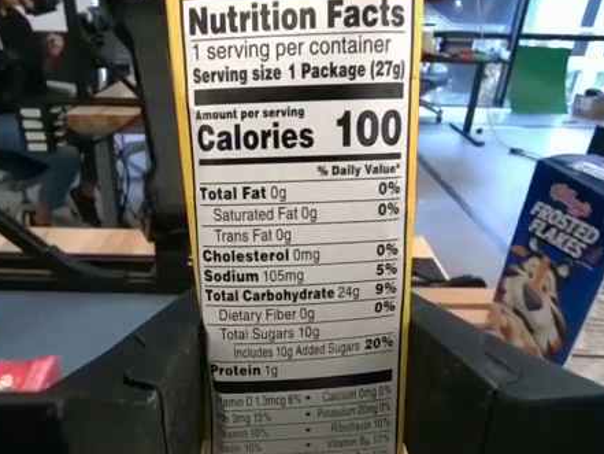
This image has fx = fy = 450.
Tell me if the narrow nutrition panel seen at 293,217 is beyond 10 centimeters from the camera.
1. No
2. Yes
1. No
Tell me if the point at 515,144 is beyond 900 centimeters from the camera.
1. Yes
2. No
2. No
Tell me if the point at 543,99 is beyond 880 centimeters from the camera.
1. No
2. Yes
1. No
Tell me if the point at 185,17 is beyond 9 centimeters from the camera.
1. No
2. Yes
1. No
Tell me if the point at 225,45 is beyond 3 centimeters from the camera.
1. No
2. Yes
2. Yes
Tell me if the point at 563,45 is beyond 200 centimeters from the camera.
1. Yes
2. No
1. Yes
